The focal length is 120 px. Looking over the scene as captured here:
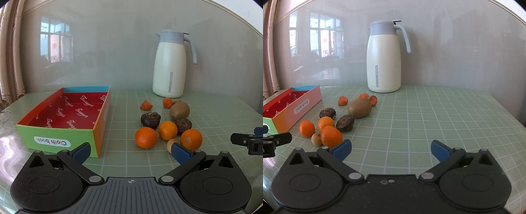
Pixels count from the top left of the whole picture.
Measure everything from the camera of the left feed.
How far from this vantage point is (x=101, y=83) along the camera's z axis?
1.786 feet

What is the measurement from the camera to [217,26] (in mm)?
395

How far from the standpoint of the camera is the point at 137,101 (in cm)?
40.8

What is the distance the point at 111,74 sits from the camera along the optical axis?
528 millimetres

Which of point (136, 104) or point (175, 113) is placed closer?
point (175, 113)

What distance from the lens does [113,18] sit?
1.358 feet

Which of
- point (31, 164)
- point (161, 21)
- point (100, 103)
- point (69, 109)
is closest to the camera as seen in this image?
point (31, 164)

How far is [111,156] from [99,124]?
57 millimetres

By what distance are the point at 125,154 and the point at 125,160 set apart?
1.4 centimetres

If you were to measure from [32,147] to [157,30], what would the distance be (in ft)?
1.932

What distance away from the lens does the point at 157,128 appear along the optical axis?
272 millimetres

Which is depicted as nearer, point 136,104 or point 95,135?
point 95,135

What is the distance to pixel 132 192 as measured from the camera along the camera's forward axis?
0.051 m

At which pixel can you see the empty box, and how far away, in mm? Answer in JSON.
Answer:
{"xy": [57, 135], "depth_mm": 160}

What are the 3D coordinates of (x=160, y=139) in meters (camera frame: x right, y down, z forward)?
(0.057, 0.052, 0.234)

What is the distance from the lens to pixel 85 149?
0.109 meters

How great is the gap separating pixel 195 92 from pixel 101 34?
0.513 meters

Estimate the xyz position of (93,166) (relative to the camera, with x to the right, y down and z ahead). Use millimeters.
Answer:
(-59, 81, 170)
